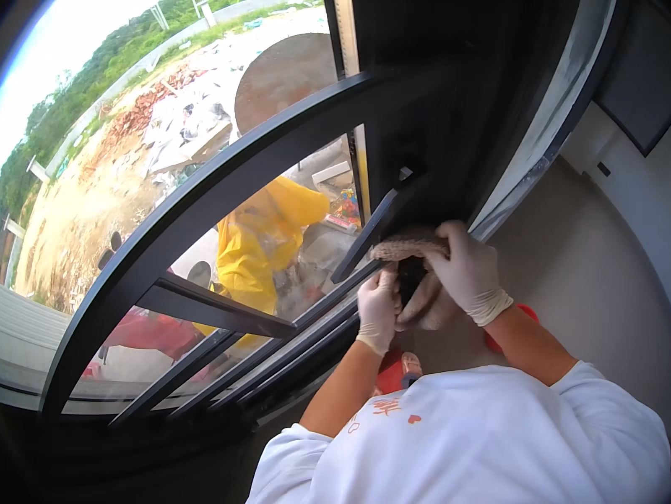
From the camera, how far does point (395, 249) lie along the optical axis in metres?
0.32

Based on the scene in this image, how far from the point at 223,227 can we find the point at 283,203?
293 millimetres

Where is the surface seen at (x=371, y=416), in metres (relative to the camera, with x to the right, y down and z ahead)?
(0.034, 0.172, 0.227)

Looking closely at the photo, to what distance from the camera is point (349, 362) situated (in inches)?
13.39

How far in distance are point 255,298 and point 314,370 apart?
1.254 feet

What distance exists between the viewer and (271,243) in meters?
1.08

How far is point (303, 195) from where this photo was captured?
120.3cm

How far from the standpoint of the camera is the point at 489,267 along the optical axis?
27.5 cm

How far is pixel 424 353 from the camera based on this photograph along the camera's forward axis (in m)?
1.78

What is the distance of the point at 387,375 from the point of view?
1.11 meters

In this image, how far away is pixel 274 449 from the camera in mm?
265

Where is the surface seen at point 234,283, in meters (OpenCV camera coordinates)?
(-0.377, 0.116, 0.900)

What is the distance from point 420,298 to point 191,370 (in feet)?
1.28

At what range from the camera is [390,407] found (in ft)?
0.77

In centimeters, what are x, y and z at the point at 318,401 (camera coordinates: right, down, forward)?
(-2.8, 21.5, 32.8)
